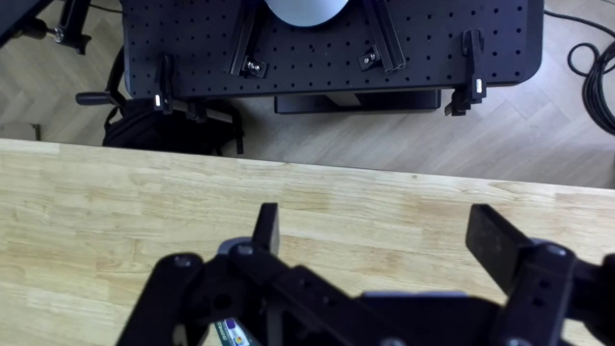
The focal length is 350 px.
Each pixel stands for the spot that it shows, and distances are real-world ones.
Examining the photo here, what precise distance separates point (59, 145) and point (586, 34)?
1580 millimetres

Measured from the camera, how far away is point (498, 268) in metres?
0.14

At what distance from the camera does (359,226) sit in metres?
0.64

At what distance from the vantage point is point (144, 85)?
64.8 centimetres

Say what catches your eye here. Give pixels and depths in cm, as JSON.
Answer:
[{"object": "black perforated platform", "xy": [312, 72], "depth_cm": 57.4}]

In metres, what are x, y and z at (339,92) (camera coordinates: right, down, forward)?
(0.050, -0.136, 0.584)

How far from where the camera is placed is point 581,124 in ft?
3.96

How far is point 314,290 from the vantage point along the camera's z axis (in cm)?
8.9

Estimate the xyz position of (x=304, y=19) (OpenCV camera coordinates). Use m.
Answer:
(-0.007, -0.242, 0.550)

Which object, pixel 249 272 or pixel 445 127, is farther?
pixel 445 127

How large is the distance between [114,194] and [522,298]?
32.35 inches

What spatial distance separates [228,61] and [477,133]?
1018mm

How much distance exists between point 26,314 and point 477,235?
1055 millimetres

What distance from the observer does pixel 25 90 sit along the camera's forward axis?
1.75 meters

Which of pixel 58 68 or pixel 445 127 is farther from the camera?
pixel 58 68

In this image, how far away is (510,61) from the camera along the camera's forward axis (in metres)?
0.51

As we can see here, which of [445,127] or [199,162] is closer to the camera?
[199,162]

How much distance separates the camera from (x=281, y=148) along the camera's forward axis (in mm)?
1451
